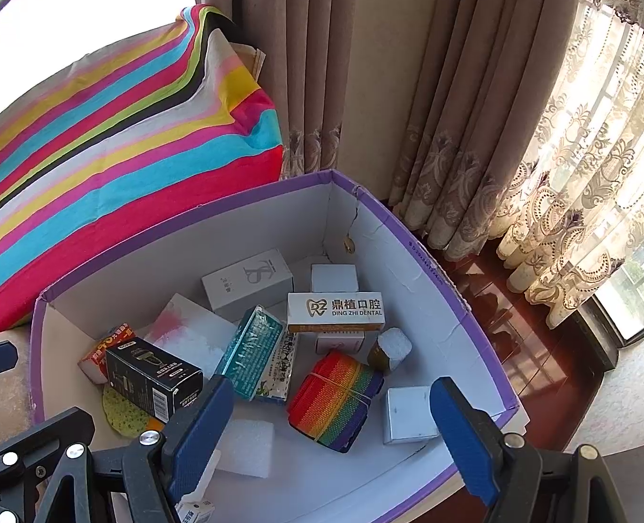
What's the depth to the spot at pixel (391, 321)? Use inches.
10.1 inches

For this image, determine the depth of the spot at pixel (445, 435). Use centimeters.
8.4 centimeters

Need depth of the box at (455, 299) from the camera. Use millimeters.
179 millimeters

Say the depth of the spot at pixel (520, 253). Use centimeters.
77.6 centimeters

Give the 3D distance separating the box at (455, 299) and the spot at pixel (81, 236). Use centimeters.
32.3 centimeters

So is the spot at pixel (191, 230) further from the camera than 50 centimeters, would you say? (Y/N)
N

